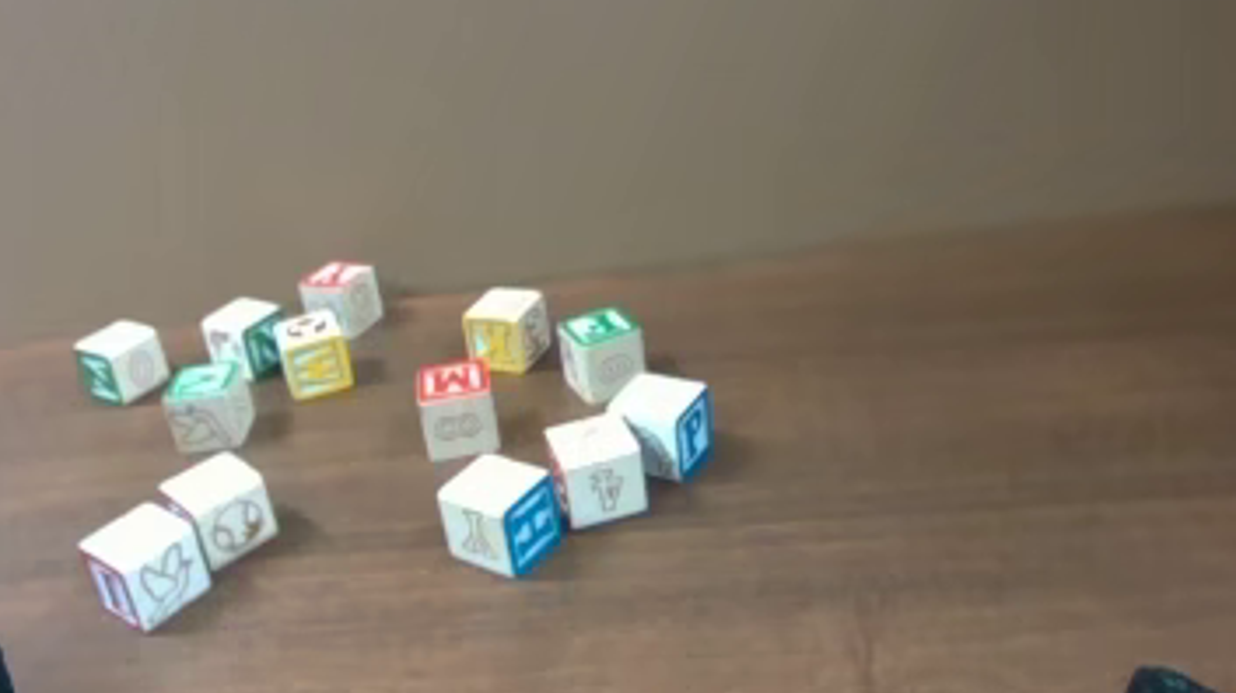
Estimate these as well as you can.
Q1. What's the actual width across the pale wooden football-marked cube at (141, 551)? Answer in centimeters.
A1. The pale wooden football-marked cube at (141, 551): about 3.9 centimeters.

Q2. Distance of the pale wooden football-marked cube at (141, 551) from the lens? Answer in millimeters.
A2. Roughly 406 millimeters.

